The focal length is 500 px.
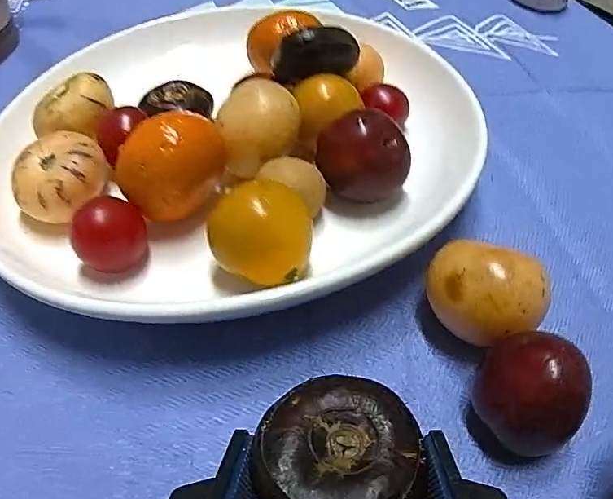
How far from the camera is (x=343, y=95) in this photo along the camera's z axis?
8.92 inches

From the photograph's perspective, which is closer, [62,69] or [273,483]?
[273,483]

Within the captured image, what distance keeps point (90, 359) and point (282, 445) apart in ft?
0.35

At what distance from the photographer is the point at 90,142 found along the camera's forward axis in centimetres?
21.1

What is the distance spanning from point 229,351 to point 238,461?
0.261ft

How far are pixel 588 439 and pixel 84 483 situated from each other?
0.586ft

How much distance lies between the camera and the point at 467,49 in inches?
14.42

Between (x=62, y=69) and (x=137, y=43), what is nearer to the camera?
(x=62, y=69)

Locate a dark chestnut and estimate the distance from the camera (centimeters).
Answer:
(339, 464), 10.0 centimeters

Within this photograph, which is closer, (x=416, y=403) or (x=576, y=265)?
(x=416, y=403)

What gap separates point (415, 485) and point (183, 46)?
0.31 m

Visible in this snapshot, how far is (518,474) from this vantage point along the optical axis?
14.4 cm

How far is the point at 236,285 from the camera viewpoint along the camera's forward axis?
19.1cm

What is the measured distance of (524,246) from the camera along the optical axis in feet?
0.71

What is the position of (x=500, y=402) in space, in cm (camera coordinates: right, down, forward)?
(5.8, 4.5, 13.8)

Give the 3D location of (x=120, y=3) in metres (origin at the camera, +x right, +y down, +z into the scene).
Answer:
(-0.195, -0.260, 0.454)

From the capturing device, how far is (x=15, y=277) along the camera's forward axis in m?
0.16

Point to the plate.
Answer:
[444, 178]

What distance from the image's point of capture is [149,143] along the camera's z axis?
187 mm
